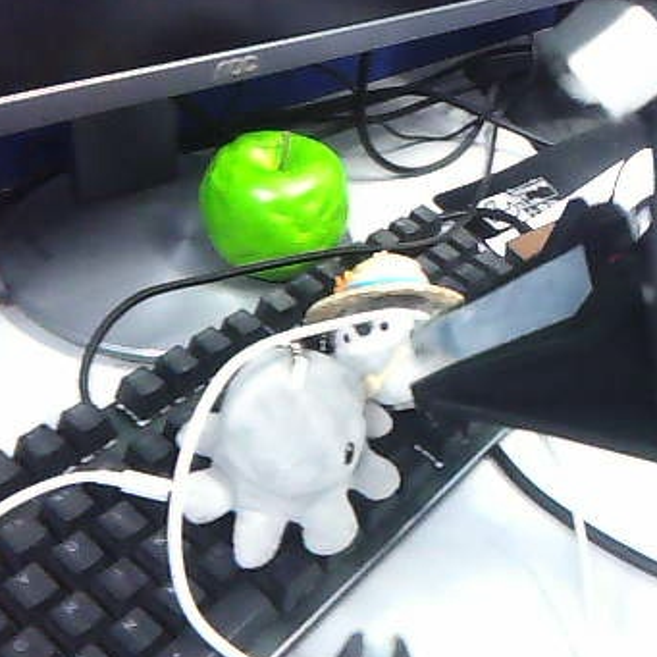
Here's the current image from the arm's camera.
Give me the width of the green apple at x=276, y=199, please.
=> 7.9 cm
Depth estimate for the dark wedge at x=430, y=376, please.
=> 28.4 cm
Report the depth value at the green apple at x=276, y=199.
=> 45.8 cm
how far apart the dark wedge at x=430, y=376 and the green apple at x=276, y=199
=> 21.0 cm
